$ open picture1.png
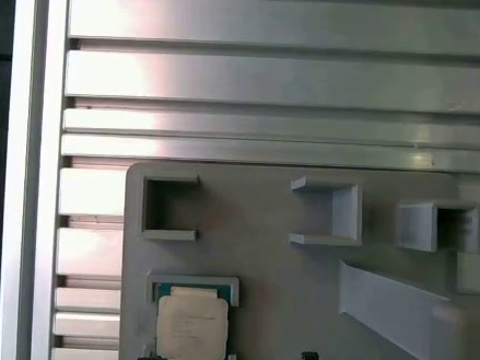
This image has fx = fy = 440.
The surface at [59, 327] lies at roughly 10.8 inches from the camera.
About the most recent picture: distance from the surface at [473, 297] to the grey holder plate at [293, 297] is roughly 4.8 inches
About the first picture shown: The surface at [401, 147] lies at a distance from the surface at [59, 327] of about 10.2 inches.
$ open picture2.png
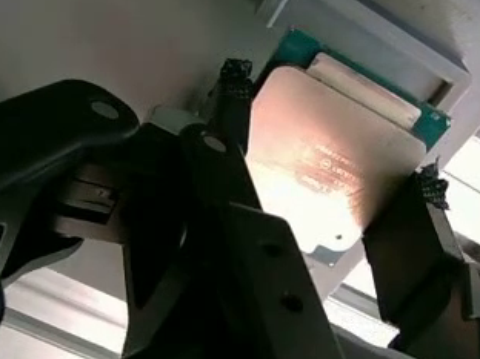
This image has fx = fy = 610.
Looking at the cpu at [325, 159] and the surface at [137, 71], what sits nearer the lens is the cpu at [325, 159].
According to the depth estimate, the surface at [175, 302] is 3.6 inches from the camera.
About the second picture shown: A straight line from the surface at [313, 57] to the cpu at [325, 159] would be 1.0 inches long.
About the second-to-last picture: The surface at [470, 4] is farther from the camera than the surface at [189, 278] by 2.0 inches.
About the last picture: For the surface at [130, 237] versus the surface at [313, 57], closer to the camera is the surface at [130, 237].
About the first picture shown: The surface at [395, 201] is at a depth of 11.5 inches.
